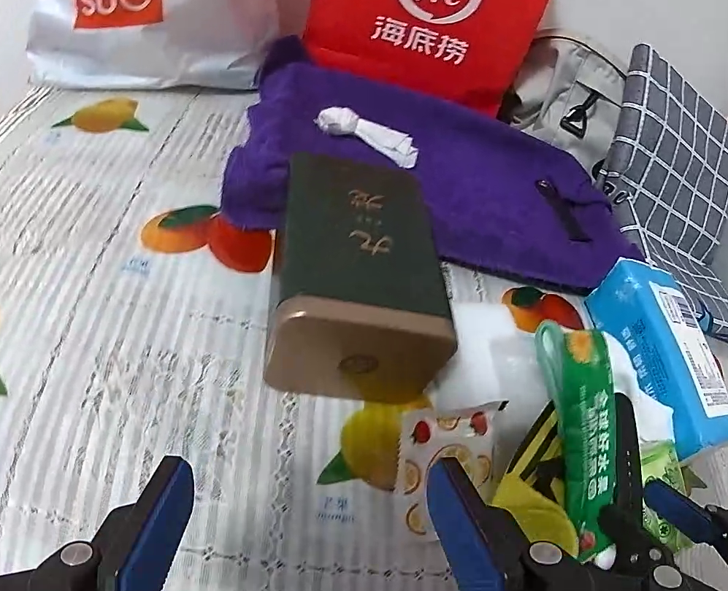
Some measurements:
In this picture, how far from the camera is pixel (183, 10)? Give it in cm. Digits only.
29.1

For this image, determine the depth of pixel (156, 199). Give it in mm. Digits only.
274

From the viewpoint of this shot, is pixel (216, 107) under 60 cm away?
yes

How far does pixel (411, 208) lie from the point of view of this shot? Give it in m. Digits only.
0.240

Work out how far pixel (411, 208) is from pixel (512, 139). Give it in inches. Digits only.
11.6

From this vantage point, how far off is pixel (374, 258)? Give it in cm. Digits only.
20.4

